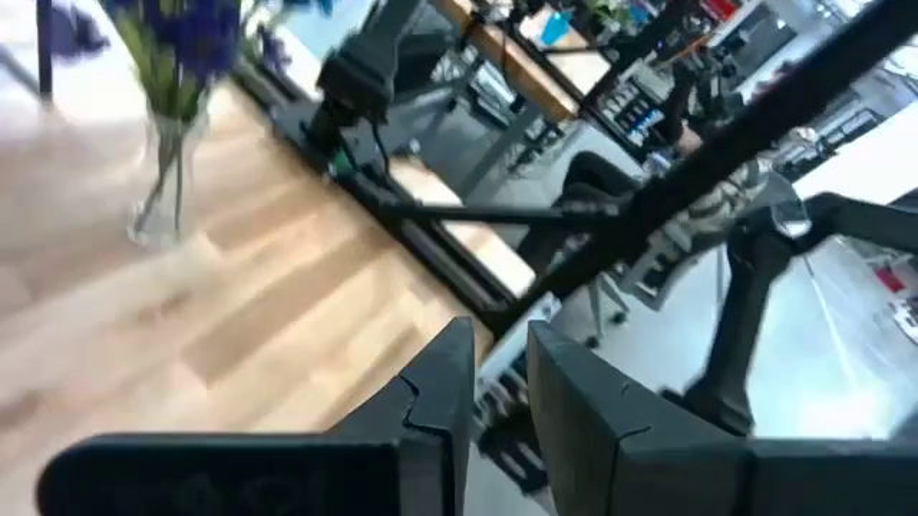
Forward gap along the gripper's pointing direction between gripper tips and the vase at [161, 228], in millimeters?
The remaining forward travel before the fingers are even with the vase at [161, 228] is 328 mm.
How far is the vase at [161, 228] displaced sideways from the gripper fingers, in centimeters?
Taken left-right from the claw, the vase at [161, 228] is located 29.9 cm left.
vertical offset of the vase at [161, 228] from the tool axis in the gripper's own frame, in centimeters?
The up/down offset of the vase at [161, 228] from the tool axis, in the gripper frame, is 6.5 cm down.
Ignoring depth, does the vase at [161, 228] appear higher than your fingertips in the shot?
Yes.
